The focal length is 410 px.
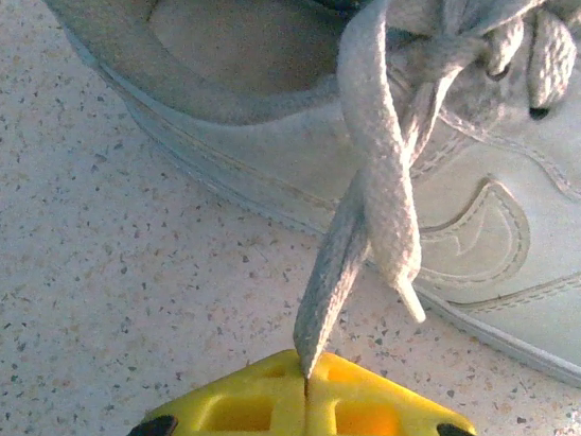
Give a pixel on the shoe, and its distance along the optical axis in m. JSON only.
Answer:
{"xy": [513, 238], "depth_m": 0.099}

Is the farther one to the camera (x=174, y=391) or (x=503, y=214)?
(x=174, y=391)

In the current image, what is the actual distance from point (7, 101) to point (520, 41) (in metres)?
0.22

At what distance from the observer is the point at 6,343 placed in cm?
17.5

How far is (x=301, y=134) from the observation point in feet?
0.29

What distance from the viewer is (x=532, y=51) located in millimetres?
70

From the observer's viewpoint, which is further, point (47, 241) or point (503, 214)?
point (47, 241)

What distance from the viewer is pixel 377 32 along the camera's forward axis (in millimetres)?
64

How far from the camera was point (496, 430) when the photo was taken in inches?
5.80

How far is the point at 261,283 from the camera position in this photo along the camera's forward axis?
0.552 feet

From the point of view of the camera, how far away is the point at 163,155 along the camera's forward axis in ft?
0.60

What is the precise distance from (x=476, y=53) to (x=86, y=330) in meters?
0.17

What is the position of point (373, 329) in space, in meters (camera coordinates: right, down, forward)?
(0.033, 0.043, 0.160)

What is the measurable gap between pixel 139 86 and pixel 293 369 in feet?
0.23

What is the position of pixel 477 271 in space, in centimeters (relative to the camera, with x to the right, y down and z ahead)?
(5.1, 1.4, 11.0)

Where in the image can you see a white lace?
(377, 186)

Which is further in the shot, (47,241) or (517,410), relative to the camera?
(47,241)

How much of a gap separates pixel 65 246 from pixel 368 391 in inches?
6.20

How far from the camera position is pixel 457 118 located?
78 millimetres
